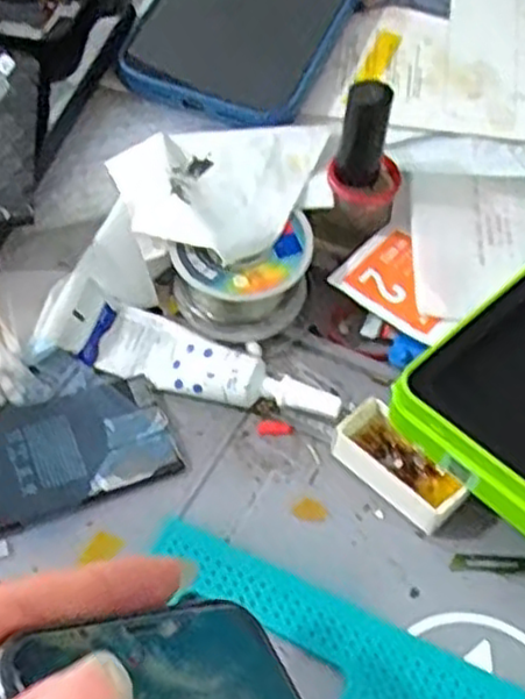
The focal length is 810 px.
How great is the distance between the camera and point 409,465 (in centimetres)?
28.9

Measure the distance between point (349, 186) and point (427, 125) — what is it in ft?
0.167

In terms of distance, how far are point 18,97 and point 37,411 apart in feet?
0.407

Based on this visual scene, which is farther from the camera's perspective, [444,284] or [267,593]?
[444,284]

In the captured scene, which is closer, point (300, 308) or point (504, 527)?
point (504, 527)

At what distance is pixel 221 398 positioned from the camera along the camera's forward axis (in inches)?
11.94

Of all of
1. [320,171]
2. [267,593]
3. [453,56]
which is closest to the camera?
[267,593]

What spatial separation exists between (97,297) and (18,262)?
4.3cm

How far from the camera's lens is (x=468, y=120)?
1.169ft

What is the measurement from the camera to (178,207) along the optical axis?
30.8 centimetres

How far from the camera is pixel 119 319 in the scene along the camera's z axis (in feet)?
1.049

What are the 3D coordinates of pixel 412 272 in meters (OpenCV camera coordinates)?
(0.059, -0.030, 0.327)

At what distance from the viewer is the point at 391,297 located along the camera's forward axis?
31.9cm

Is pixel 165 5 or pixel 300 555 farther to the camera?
pixel 165 5

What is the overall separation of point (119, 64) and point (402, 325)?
163mm

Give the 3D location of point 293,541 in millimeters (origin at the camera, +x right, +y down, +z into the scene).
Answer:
(11, 66, 276)

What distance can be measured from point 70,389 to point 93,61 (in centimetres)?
14.5

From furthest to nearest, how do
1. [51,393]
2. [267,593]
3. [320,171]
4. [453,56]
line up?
[453,56]
[320,171]
[51,393]
[267,593]

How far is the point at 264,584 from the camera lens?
26.2 cm

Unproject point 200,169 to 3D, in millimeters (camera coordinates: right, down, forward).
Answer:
(-25, -71, 327)

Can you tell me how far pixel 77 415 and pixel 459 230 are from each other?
170 millimetres

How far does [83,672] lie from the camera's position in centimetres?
14.4

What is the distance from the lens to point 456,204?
1.130ft
